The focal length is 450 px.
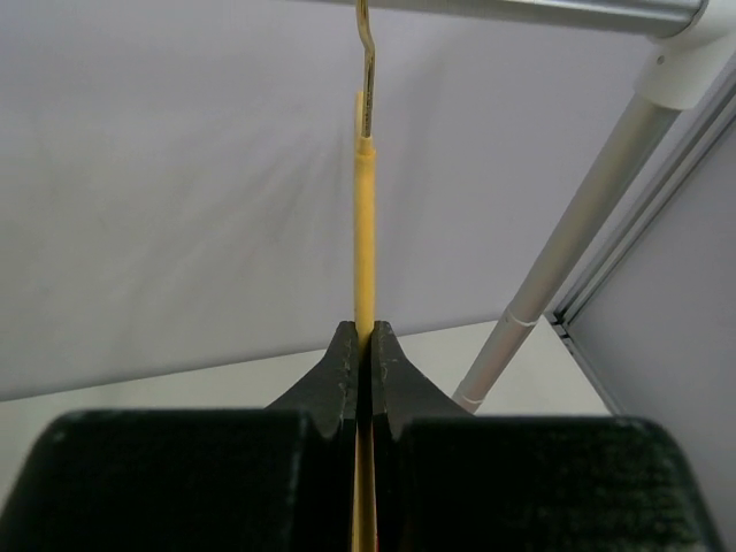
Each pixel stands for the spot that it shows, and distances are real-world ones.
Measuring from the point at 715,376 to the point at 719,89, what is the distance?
14.63 inches

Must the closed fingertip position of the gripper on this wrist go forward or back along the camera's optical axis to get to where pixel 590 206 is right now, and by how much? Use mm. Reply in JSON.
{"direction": "forward", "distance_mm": 65}

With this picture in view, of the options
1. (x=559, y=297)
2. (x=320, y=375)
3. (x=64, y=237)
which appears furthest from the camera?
(x=559, y=297)

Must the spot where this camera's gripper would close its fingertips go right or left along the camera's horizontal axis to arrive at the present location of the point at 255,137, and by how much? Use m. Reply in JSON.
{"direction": "left", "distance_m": 0.099}

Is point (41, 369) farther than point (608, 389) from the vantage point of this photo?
No

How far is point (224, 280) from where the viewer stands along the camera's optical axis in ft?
1.669

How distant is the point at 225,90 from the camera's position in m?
0.356

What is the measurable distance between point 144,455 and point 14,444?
0.641 metres

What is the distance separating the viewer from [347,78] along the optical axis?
379 millimetres

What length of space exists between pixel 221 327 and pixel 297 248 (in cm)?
15.6

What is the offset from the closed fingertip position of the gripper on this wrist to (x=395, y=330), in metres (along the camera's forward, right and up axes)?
(0.549, 0.042, -0.065)

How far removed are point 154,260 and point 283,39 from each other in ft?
0.840

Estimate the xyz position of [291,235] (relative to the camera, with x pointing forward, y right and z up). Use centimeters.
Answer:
(49.0, -8.6, 4.7)

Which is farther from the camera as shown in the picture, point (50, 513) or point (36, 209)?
point (36, 209)

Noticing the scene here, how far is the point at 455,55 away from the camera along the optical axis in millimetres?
392

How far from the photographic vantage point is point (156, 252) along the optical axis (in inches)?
17.81

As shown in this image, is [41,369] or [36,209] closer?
[36,209]

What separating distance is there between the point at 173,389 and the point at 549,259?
519 millimetres

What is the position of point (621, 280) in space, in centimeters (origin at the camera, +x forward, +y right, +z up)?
(72.0, 41.1, -0.4)

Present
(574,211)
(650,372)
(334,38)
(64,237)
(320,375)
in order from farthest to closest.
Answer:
(650,372) → (64,237) → (334,38) → (574,211) → (320,375)

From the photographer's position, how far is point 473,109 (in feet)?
1.441

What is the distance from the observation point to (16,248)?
1.319ft

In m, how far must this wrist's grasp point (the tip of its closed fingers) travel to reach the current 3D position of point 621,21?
0.138

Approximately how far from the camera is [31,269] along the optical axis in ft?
1.386

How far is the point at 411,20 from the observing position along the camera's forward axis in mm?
358

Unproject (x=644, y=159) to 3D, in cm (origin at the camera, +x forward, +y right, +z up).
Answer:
(19.3, 12.1, 5.2)

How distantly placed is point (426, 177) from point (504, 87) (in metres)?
0.116
